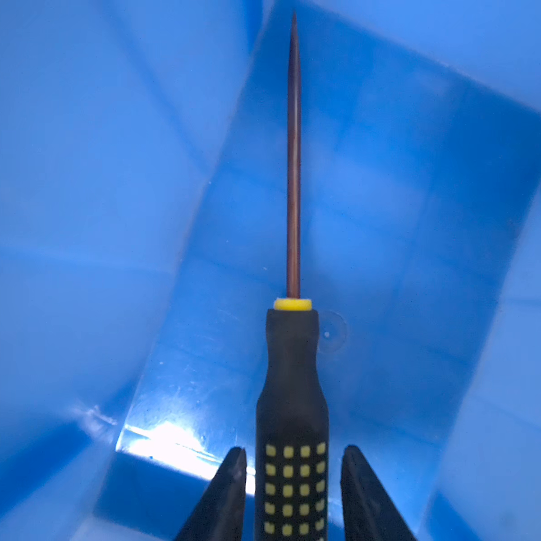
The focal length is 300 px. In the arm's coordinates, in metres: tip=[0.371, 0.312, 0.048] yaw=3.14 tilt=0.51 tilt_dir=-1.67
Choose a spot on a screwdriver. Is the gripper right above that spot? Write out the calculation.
Screwdriver: at (287, 510)
Spot straight below the gripper: (297, 451)
Offset right in the picture ~ -0.003 m
Offset up in the picture ~ -0.004 m
Picture right, in the arm's axes = (cos(yaw), sin(yaw)) = (cos(3.14), sin(3.14)) = (-1.000, 0.002)
Picture up, in the arm's axes = (-sin(yaw), cos(yaw)) = (-0.002, -1.000)
Move = offset right * picture right + offset up * picture up = -0.003 * (-1.000, 0.002) + (-0.004) * (-0.002, -1.000) = (0.003, 0.004) m
Target = tip + move = (0.371, 0.312) + (0.003, 0.004) = (0.374, 0.316) m
Distance to move = sqrt(0.003**2 + 0.004**2) = 0.005 m
Lined up (within 0.02 m)? 0.005 < 0.02, so yes
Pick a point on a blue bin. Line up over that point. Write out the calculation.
Blue bin: at (519, 147)
Spot straight below the gripper: (297, 451)
Offset right in the picture ~ 0.089 m
Offset up in the picture ~ 0.101 m
Picture right, in the arm's axes = (cos(yaw), sin(yaw)) = (cos(3.14), sin(3.14)) = (-1.000, 0.002)
Picture up, in the arm's axes = (-sin(yaw), cos(yaw)) = (-0.002, -1.000)
Move = offset right * picture right + offset up * picture up = 0.089 * (-1.000, 0.002) + 0.101 * (-0.002, -1.000) = (-0.089, -0.101) m
Target = tip + move = (0.371, 0.312) + (-0.089, -0.101) = (0.282, 0.211) m
Distance to move = sqrt((-0.089)**2 + (-0.101)**2) = 0.135 m
Lined up before moving (within 0.02 m)? 0.135 >= 0.02, so no
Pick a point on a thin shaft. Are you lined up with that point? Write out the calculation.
Thin shaft: at (293, 93)
Spot straight below the gripper: (297, 451)
Offset right in the picture ~ -0.001 m
Offset up in the picture ~ 0.112 m
Picture right, in the arm's axes = (cos(yaw), sin(yaw)) = (cos(3.14), sin(3.14)) = (-1.000, 0.002)
Picture up, in the arm's axes = (-sin(yaw), cos(yaw)) = (-0.002, -1.000)
Move = offset right * picture right + offset up * picture up = -0.001 * (-1.000, 0.002) + 0.112 * (-0.002, -1.000) = (0.001, -0.112) m
Target = tip + move = (0.371, 0.312) + (0.001, -0.112) = (0.372, 0.200) m
Distance to move = sqrt(0.001**2 + (-0.112)**2) = 0.112 m
Lined up (within 0.02 m)? 0.112 >= 0.02, so no
